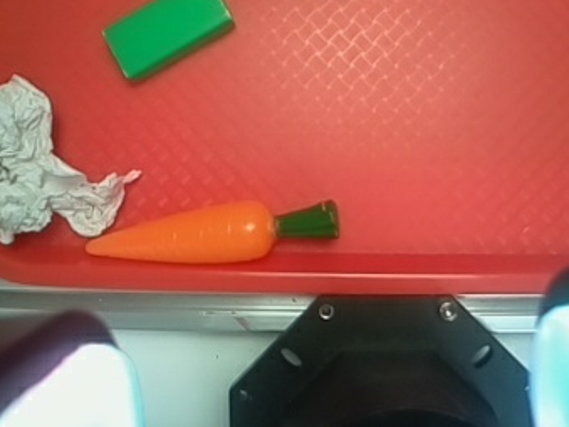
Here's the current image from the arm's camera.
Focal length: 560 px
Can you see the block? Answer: yes
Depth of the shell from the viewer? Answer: shell not found
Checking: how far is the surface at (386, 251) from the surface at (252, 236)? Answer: 7.0 centimetres
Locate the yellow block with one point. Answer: no yellow block in this image
